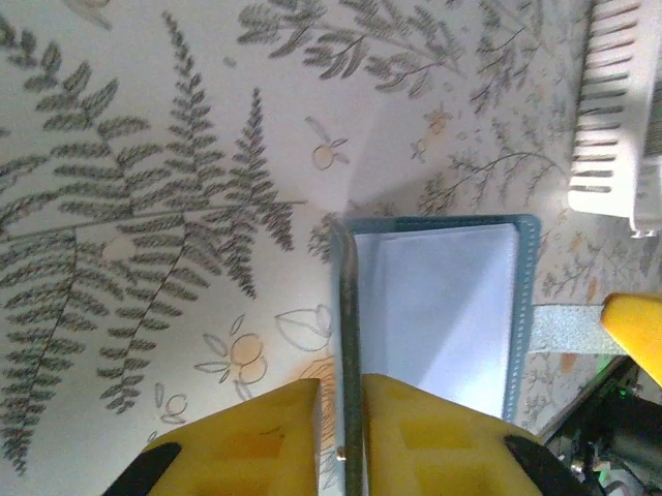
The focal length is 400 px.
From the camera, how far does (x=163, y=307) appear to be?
107 millimetres

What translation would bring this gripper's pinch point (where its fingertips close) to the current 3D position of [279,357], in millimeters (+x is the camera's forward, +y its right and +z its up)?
(41, -20, -2)

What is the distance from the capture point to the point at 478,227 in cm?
14.8

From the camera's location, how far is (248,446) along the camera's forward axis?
0.234 ft

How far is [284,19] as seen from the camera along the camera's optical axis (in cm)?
11.8

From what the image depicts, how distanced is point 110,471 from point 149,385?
0.076 ft

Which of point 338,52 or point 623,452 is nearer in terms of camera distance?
point 338,52

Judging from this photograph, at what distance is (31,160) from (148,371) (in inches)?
2.28

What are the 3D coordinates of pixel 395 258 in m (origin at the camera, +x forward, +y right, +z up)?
(0.145, 0.022, -0.004)

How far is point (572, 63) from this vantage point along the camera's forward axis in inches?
9.84

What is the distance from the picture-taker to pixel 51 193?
0.087m

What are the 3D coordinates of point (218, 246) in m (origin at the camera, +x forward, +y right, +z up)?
(0.115, -0.033, 0.001)

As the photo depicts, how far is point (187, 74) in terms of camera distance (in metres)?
0.103

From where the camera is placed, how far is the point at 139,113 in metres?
0.097

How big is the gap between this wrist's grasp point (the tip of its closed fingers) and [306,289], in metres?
0.050

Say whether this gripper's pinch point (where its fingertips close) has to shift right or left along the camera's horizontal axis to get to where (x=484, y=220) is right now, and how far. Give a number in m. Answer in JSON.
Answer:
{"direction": "right", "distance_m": 0.054}

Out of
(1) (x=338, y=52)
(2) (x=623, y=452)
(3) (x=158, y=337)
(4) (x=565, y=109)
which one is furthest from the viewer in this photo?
(2) (x=623, y=452)

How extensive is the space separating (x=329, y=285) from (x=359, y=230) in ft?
0.073

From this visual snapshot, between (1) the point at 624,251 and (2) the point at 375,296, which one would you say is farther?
(1) the point at 624,251

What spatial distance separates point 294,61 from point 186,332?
0.086 m

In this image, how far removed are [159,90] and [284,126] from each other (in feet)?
0.122

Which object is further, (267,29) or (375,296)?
(375,296)

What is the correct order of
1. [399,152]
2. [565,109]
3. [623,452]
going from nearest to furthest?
[399,152] → [565,109] → [623,452]

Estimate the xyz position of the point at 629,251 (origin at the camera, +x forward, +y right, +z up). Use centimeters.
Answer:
(39.8, 29.4, -0.3)

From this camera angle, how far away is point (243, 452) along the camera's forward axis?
7.0cm

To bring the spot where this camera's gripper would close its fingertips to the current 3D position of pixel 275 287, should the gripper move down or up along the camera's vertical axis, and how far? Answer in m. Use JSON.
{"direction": "up", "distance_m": 0.022}

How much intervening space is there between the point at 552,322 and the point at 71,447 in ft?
0.586
